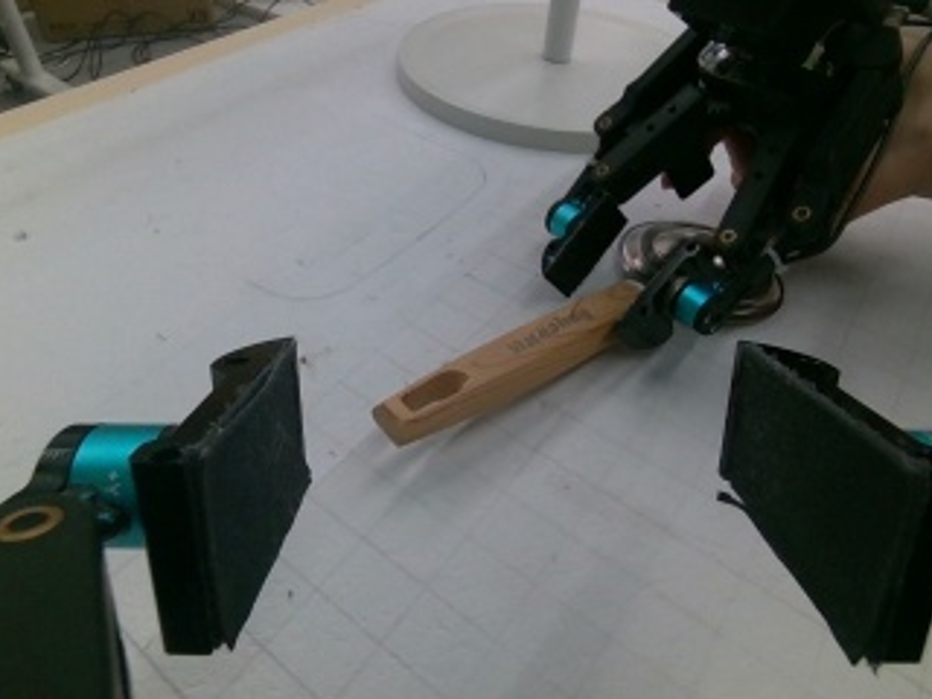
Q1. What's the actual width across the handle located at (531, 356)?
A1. 1.9 cm.

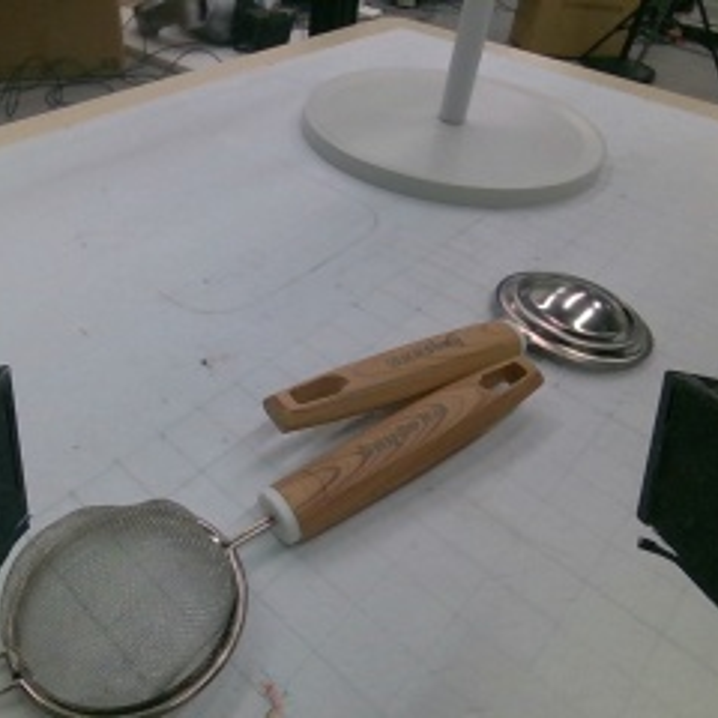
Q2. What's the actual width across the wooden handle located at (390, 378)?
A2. 1.9 cm.

